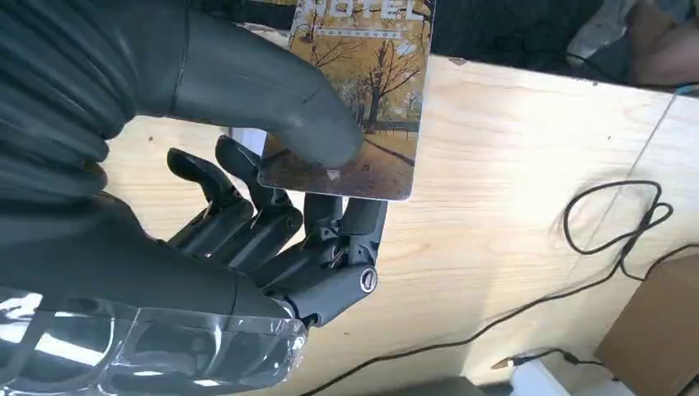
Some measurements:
In the real scene, the point at (518, 162) and the point at (433, 312) are separated by 0.20 m, point to point.
By my estimate, the point at (430, 240) is 0.36 m from the camera.
The point at (433, 312) has a depth from the camera of 0.43 m.
The point at (438, 242) and the point at (555, 137) sit about 0.15 m from each other.
The point at (555, 137) has a depth from the camera of 0.33 m.
From where the picture was taken, the point at (444, 230) is about 0.36 m away.
The distance from the camera to the point at (114, 186) is 0.23 m.
The range from the camera to the point at (438, 242) is 0.36 m.
